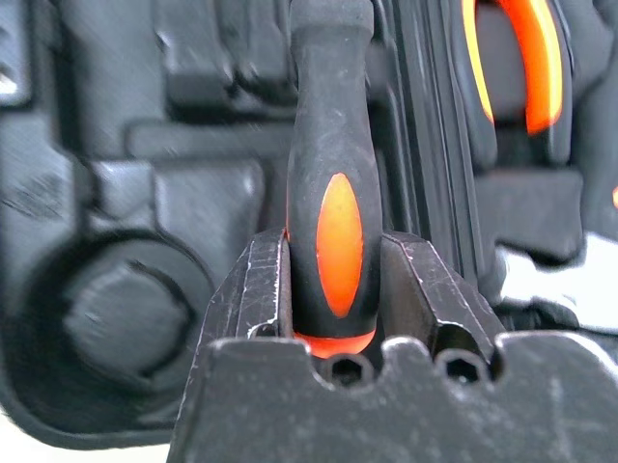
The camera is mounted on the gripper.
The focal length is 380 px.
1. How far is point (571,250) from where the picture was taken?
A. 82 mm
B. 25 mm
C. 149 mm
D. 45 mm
C.
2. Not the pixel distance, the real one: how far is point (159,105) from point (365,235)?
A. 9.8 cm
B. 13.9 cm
A.
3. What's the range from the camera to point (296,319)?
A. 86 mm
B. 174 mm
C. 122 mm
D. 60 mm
A.
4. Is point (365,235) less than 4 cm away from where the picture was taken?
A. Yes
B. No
B.
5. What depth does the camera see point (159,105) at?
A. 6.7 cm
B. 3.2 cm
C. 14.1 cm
C.
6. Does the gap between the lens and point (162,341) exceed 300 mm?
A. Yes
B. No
B.
